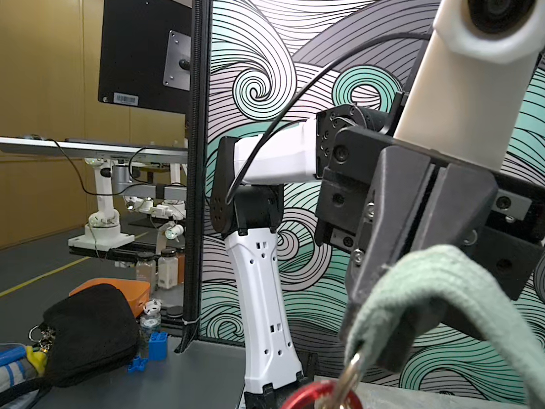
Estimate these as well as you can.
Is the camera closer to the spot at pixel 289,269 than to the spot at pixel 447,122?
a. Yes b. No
b. No

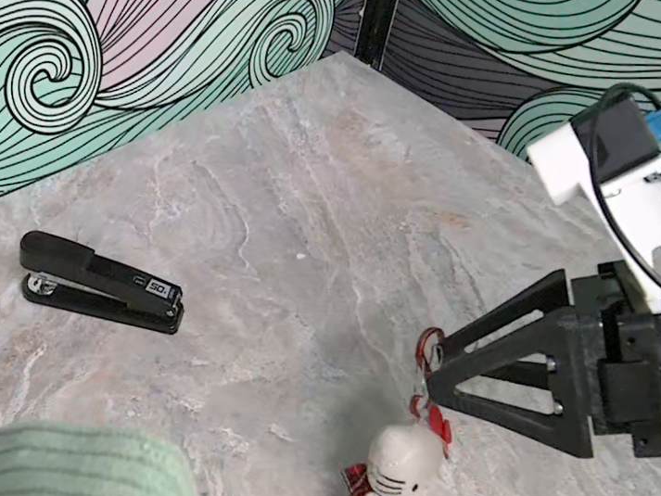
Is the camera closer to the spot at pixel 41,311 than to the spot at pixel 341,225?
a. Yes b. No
a. Yes

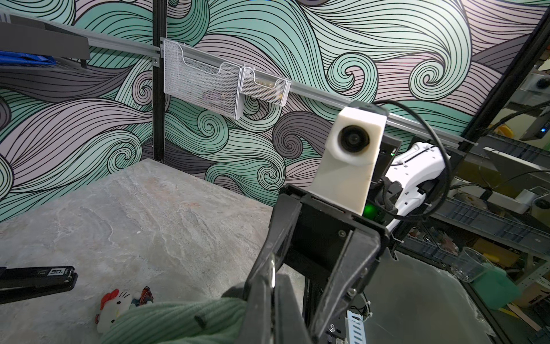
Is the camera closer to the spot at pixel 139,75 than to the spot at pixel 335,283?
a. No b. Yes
a. No

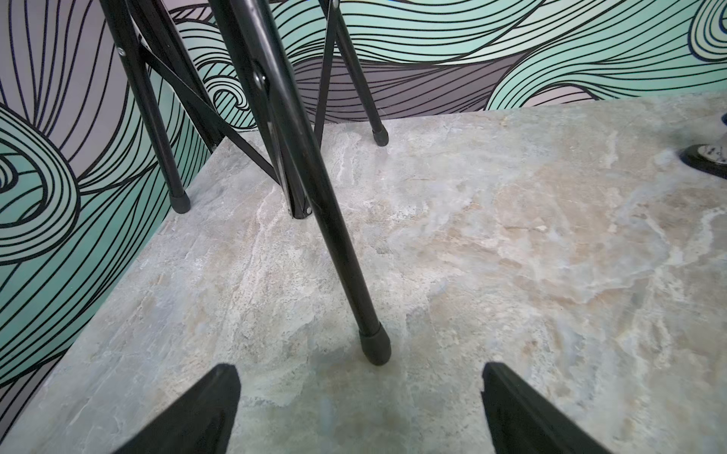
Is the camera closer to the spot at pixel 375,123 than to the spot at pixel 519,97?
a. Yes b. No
a. Yes

